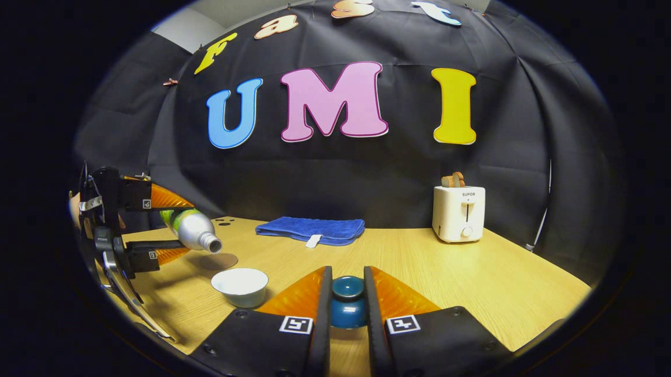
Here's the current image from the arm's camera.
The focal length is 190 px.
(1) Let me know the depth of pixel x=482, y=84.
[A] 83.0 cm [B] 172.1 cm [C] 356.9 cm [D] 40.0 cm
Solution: D
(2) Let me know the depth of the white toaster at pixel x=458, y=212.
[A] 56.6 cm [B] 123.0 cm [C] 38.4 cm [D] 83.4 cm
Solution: C
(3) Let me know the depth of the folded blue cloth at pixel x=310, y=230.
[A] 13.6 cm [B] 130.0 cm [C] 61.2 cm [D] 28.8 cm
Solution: C
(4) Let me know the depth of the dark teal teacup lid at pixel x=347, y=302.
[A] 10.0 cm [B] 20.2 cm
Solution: A
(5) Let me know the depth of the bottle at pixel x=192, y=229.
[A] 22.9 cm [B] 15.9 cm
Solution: A
